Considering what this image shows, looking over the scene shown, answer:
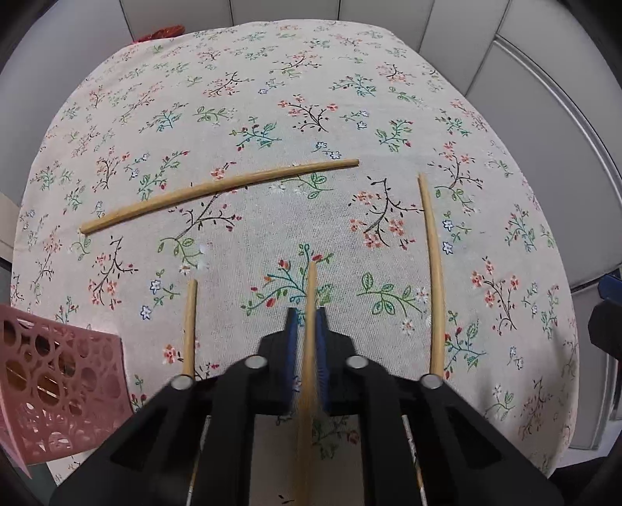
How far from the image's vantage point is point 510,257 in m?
0.136

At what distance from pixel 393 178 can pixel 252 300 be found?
0.408ft

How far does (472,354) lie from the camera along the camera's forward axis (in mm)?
114

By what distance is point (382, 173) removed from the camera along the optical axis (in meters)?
0.157

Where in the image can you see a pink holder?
[58,389]

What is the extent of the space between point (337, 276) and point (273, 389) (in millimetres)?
78

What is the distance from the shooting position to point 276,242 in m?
0.138

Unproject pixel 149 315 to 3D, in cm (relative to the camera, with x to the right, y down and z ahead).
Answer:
(-9.6, 3.6, 12.1)

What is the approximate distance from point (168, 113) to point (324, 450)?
0.302 metres

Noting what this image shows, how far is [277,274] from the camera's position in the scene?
132mm

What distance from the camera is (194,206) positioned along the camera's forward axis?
0.480 ft

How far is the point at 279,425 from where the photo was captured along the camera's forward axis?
0.340ft

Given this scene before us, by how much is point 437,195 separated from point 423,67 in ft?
0.799

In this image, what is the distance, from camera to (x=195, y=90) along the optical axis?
192mm

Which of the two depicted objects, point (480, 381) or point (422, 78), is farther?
point (422, 78)

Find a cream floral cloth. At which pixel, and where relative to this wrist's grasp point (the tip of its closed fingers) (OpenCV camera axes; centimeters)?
(272, 117), offset (-2.8, -15.2, 4.5)

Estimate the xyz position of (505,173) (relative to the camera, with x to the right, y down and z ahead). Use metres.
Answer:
(0.196, -0.082, 0.164)

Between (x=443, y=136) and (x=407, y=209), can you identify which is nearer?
(x=407, y=209)

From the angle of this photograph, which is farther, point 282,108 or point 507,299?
point 282,108
